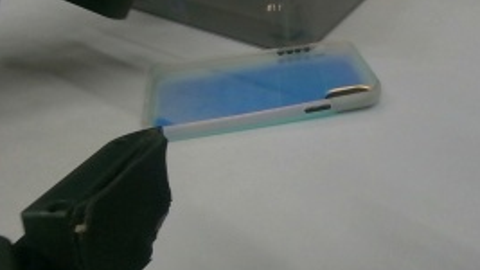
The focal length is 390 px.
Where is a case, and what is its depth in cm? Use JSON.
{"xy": [263, 92], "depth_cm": 26.0}
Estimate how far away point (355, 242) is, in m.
0.18
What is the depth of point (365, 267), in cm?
16.7
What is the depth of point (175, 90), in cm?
26.6
